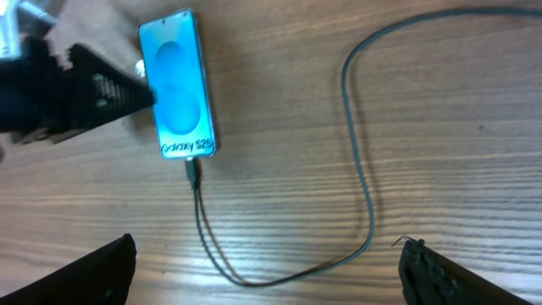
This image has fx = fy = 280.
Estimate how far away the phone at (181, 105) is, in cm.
28.6
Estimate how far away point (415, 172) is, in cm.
24.4
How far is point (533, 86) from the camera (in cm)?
21.0
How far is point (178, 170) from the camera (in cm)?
31.2
